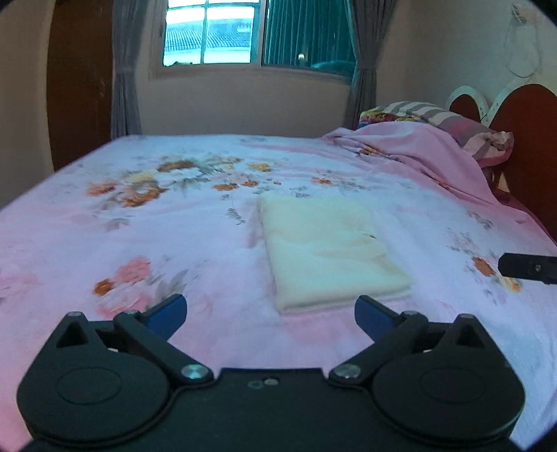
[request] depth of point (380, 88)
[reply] Around 1710mm.
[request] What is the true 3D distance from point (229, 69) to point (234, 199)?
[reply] It's about 1638mm.
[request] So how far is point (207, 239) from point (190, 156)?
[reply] The distance is about 542mm.
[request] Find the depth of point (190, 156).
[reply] It's 832mm away.
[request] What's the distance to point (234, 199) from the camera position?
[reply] The depth is 534mm.
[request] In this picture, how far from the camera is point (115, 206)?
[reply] I'd say 486mm.
